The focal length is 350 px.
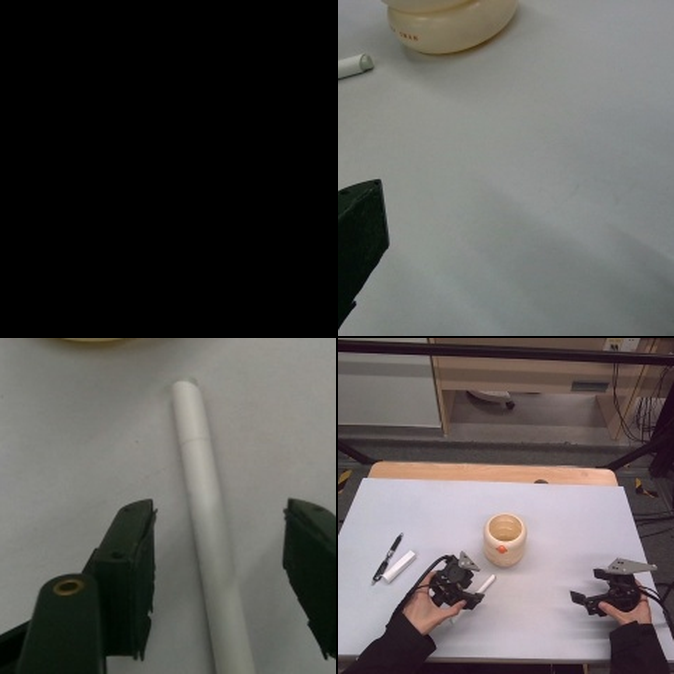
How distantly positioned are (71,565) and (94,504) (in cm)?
2.5

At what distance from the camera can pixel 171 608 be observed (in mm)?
129

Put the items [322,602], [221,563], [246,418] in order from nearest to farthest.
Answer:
1. [322,602]
2. [221,563]
3. [246,418]

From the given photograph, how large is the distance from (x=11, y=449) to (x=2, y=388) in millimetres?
29

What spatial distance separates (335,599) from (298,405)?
0.339 feet

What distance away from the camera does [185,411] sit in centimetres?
13.8

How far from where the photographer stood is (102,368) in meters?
0.15

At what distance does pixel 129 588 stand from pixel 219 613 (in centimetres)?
6.0

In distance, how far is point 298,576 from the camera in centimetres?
9.0

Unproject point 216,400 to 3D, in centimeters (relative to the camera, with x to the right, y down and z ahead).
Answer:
(2.1, -4.6, 15.0)

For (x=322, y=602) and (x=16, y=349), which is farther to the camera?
(x=16, y=349)

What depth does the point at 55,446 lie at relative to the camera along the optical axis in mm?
144

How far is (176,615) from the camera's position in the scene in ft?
0.42

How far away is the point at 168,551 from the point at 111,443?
0.05m

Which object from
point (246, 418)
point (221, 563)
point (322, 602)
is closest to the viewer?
point (322, 602)

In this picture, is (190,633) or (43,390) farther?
(43,390)

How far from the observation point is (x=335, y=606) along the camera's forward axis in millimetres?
72

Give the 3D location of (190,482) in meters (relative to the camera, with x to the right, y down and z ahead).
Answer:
(0.009, -0.009, 0.135)

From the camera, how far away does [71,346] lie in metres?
0.16

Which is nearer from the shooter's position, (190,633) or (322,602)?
(322,602)

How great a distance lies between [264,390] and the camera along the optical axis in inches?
5.96

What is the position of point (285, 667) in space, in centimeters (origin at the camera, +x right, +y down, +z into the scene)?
(4.3, 5.8, 12.4)

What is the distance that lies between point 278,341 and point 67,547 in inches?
5.11
